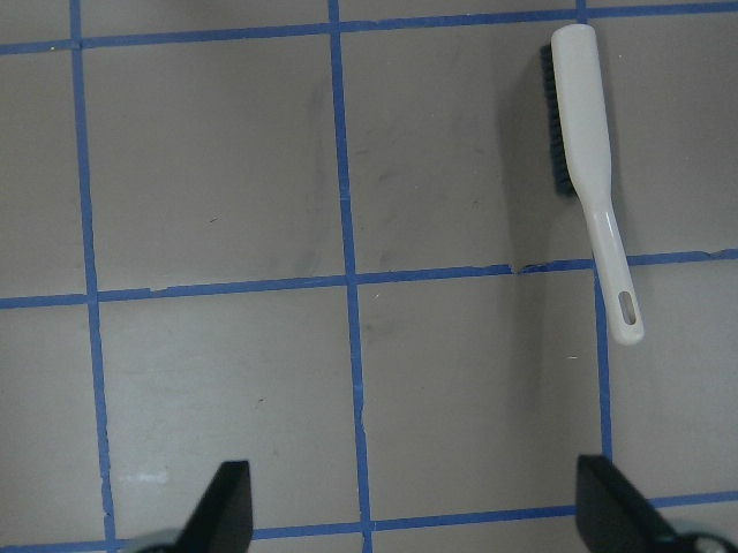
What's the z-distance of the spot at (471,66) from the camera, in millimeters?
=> 507 millimeters
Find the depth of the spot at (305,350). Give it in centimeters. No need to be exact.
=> 51 centimeters
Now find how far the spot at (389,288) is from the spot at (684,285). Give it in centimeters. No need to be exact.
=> 29 centimeters
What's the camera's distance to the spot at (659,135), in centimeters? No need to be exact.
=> 51 centimeters
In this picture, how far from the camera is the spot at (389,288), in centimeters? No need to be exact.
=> 51 centimeters
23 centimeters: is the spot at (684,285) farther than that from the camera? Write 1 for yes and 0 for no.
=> 1
